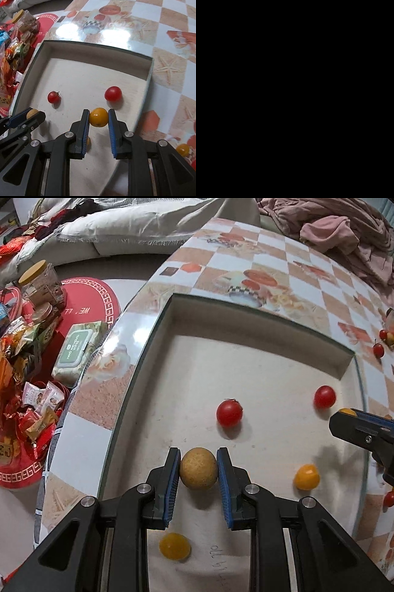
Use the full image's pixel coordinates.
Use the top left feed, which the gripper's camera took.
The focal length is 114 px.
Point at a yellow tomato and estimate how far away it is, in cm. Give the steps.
Position in the image: (99, 117)
Edges: (98, 107), (98, 127)
Size in pixels = 127 - 107 = 20 px
True size: about 2.0 cm
Depth = focal length * true size / size in pixels = 114 * 2.0 / 20 = 11.4 cm
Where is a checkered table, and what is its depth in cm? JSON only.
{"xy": [174, 19], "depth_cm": 17.2}
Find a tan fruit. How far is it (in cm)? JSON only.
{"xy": [31, 113], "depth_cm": 15.9}
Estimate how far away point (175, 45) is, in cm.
16.0
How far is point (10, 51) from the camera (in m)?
0.49
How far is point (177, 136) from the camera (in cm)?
12.5
